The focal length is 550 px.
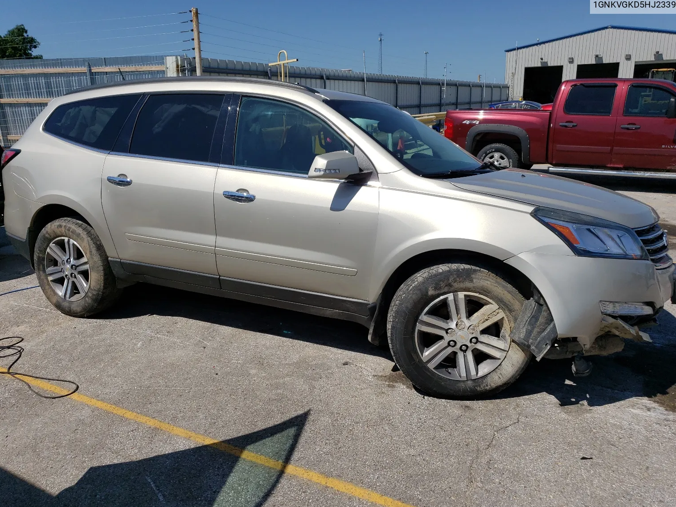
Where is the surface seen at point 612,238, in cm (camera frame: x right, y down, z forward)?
(155, -9, 312)

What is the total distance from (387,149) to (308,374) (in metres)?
1.62

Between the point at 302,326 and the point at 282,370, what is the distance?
808mm

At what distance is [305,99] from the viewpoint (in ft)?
12.5

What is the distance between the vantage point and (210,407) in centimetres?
339

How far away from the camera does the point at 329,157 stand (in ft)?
11.0

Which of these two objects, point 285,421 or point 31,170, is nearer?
point 285,421

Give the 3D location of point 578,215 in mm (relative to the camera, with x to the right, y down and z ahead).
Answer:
(1381, -219, 3172)

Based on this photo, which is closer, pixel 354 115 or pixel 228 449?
pixel 228 449

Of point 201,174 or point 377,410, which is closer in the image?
point 377,410

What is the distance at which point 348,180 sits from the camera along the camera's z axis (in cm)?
354

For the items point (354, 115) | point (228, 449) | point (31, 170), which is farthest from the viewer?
point (31, 170)

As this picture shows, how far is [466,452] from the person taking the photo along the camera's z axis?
2928mm

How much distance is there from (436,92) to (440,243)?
27.2m

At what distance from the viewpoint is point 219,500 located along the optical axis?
2.58 metres

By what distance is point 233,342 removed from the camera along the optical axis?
14.2ft

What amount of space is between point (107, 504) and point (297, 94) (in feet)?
8.97

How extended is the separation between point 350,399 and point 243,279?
46.6 inches

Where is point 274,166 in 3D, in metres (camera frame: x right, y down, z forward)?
(-0.44, -0.60, 3.82)

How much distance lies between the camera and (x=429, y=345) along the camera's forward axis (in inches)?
138

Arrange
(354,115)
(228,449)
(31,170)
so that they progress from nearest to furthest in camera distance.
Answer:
(228,449)
(354,115)
(31,170)

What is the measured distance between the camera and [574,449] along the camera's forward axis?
2937 millimetres

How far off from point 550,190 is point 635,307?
93cm
